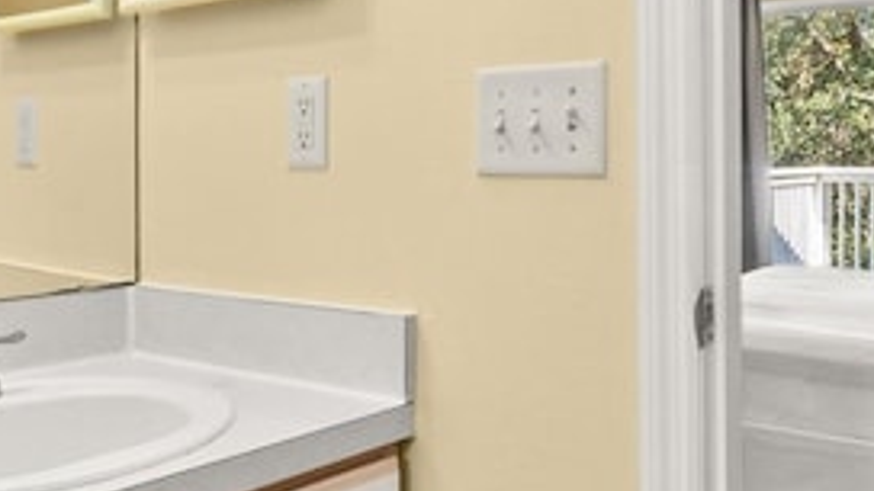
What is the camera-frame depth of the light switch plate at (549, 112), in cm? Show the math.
Edges: (475, 119), (606, 119)
Physical size across the line of sight ≈ 14.2 cm
Apparent size = 606 − 475 = 131 px
Focal length ≈ 1000 px
Depth = focal length × physical size ÷ apparent size = 1000 × 14.2 ÷ 131 = 108.4 cm
